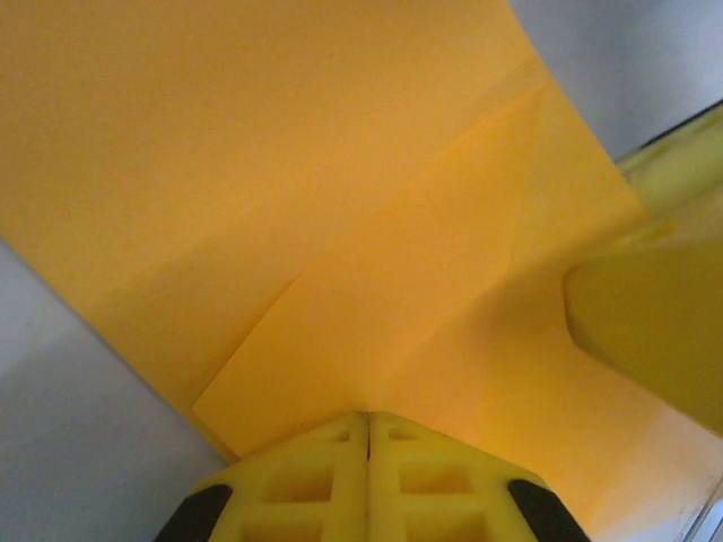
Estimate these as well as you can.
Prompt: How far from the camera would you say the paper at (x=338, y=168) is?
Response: Its depth is about 82 mm.

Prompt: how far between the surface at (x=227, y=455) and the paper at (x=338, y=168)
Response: Around 56 mm, point to point.

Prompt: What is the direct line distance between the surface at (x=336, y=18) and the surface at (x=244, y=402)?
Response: 70 mm or so.

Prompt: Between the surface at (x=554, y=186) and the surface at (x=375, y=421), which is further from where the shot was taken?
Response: The surface at (x=554, y=186) is more distant.

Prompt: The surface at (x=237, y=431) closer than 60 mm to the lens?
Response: no

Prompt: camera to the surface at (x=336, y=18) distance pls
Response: Roughly 77 mm from the viewpoint.

